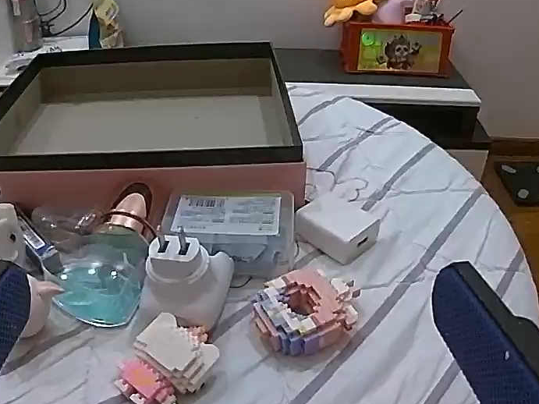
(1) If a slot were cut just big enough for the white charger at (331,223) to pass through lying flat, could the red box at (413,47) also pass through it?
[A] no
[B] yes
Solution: A
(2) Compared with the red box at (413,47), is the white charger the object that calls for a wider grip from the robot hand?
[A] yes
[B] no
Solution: B
